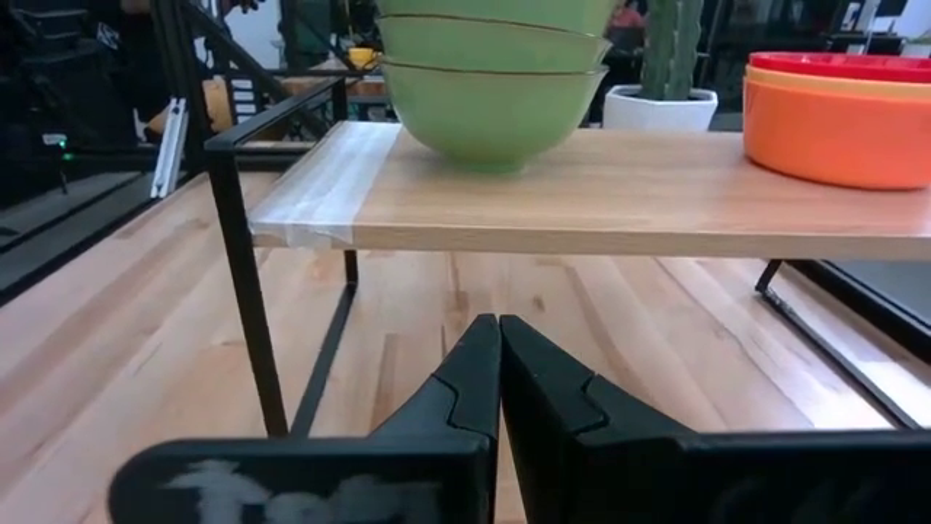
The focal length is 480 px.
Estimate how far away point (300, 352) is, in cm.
36.3
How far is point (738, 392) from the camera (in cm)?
33.7
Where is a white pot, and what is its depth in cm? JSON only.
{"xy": [632, 114], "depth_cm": 57.8}
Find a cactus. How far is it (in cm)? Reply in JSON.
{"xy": [674, 26], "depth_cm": 55.3}
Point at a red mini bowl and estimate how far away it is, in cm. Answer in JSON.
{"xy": [819, 64], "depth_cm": 29.6}
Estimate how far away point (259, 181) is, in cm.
67.8
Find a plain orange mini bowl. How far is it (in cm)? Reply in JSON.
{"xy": [848, 140], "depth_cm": 23.5}
